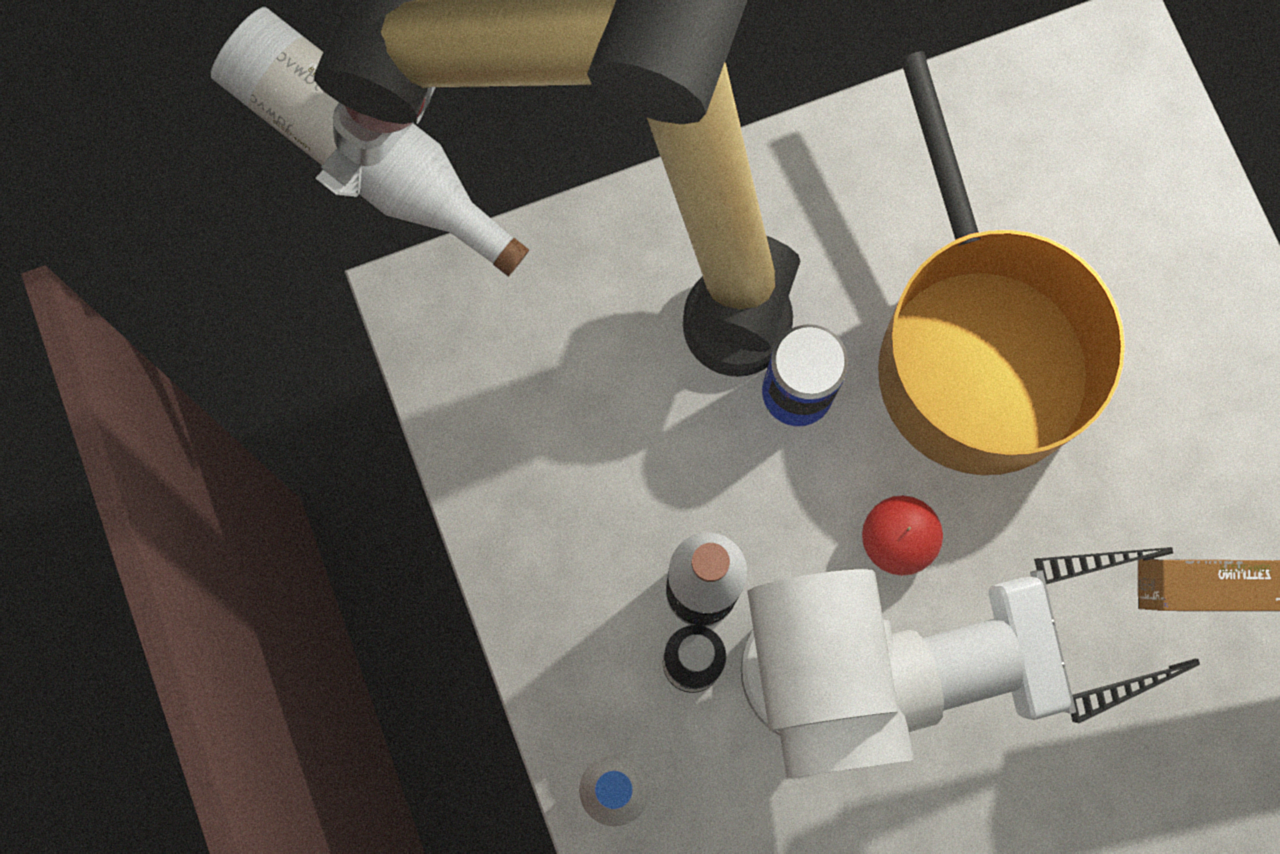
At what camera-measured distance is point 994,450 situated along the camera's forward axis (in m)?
1.514

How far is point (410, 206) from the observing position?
150.4 centimetres

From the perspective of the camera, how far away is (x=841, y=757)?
1.314 meters

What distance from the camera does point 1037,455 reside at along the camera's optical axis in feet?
5.052

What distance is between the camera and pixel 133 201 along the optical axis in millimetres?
2611

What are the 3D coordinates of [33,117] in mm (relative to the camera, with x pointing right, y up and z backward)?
(-897, 458, -2638)

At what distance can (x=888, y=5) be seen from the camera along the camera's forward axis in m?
2.679

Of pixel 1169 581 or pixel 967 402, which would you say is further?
pixel 967 402

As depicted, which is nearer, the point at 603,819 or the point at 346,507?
the point at 603,819

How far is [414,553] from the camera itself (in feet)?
8.220

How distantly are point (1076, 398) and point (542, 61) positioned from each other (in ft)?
2.367

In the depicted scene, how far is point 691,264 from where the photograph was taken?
1.667 m

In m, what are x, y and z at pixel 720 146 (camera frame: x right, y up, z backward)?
(0.054, 0.188, -1.197)

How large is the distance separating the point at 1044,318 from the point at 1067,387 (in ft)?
0.224

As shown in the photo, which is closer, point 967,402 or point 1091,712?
point 1091,712

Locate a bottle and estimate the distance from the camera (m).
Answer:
[305,117], 1.487 m

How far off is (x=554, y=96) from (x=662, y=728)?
1319mm

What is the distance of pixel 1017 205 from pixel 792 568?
1.337 ft
